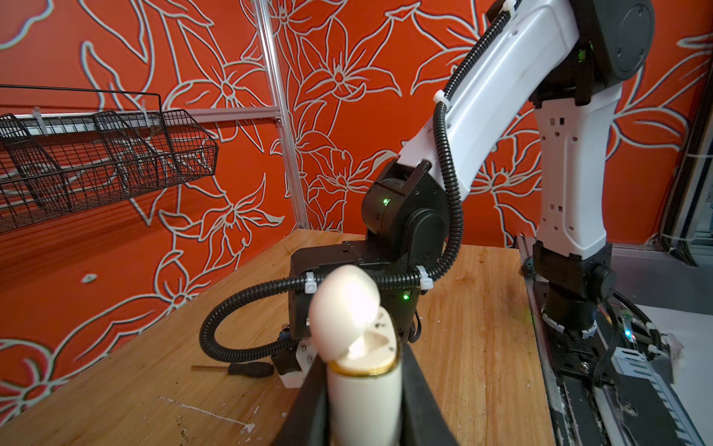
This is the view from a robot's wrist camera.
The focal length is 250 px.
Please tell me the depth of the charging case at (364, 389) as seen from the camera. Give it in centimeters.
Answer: 6.3 cm
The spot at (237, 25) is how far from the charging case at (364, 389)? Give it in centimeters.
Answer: 91.8 cm
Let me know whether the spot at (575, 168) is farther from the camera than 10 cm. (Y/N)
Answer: Y
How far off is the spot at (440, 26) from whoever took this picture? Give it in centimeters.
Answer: 60.7 cm
